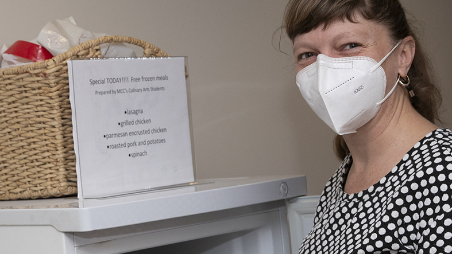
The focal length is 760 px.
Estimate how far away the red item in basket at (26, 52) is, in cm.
143.8
